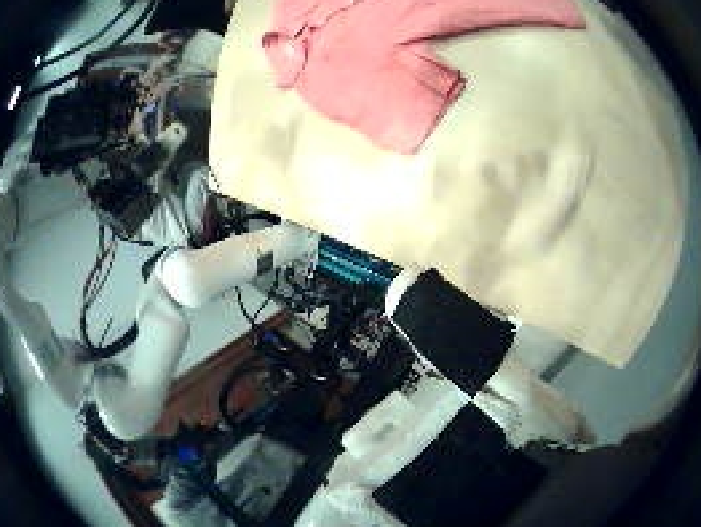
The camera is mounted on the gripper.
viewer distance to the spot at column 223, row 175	54.5 cm.
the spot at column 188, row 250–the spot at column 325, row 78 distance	38.8 cm.
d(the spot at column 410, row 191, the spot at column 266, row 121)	37.1 cm.
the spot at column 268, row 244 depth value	39.6 cm.
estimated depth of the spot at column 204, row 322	148.8 cm.
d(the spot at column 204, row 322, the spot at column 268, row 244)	165.4 cm.
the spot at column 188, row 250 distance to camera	29.2 cm.
